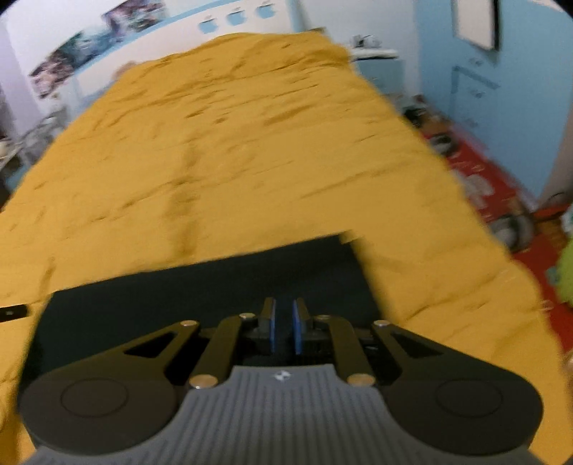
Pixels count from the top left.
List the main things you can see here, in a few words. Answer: Yellow bed cover, dark cloth, black gripper, blue furniture, red floor
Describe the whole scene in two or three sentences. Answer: A bed with a yellow cover fills most of the view, and a dark piece of cloth is spread out on it. A black gripper reaches in from the bottom of the photo. In the blurry background there are blue furniture or panels on the right, a patch of red floor, and a pale wall or headboard with a colourful picture.
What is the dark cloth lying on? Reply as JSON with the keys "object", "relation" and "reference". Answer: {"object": "dark cloth", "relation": "on", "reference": "yellow bed cover"}
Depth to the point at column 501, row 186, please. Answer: About 955mm
